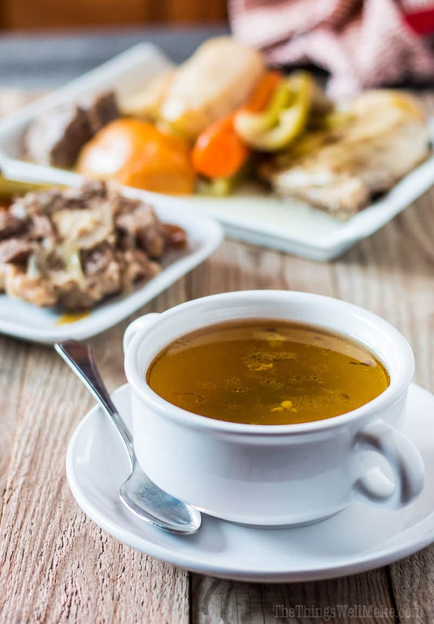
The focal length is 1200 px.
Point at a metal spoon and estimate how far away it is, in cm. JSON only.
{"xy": [136, 481], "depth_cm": 43.4}
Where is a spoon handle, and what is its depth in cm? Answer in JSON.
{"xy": [94, 383], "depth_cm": 46.8}
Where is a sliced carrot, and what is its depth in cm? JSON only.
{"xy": [226, 140], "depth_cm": 72.8}
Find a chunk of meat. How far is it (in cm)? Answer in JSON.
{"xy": [68, 128], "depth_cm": 75.2}
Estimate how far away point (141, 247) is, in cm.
61.5
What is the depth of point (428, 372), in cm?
53.9
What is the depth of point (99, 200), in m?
0.618
